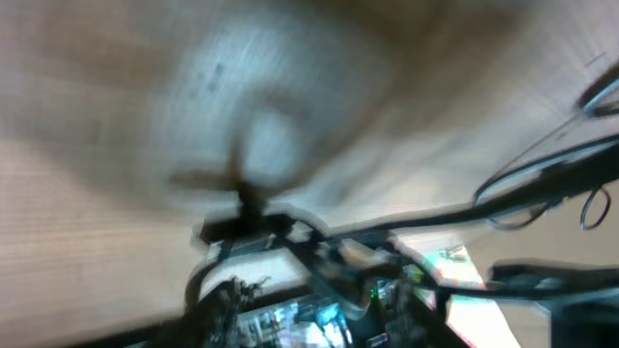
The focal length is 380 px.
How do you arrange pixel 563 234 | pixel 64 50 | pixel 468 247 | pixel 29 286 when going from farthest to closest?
pixel 468 247 → pixel 563 234 → pixel 29 286 → pixel 64 50

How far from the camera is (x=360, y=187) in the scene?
184mm

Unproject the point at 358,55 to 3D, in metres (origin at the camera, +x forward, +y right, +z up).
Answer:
(0.089, 0.012, 0.028)

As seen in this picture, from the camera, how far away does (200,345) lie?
66 millimetres

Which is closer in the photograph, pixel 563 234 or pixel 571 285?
pixel 571 285

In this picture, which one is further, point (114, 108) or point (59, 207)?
point (59, 207)

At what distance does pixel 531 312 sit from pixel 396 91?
3.193 ft

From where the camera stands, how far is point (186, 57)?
2.80 inches

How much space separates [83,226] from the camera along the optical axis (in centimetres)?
11.9

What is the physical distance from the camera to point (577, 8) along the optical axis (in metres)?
0.10

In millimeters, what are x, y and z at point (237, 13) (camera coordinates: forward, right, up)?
(66, -13, 28)

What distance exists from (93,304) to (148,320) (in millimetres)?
120

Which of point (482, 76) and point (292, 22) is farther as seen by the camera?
point (482, 76)

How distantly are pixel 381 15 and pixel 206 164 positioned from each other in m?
0.06

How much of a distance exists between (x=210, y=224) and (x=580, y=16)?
0.15 metres

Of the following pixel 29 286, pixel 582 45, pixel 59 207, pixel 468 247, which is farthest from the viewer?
pixel 468 247

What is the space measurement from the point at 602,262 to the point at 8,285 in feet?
3.22

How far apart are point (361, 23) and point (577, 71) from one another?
4.64 inches

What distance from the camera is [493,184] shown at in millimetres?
308

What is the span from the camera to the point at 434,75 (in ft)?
0.36

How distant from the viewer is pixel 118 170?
0.10 metres

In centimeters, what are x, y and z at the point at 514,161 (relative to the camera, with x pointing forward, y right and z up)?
(25.8, 14.3, 0.9)

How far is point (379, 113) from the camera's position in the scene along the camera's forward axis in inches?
4.71
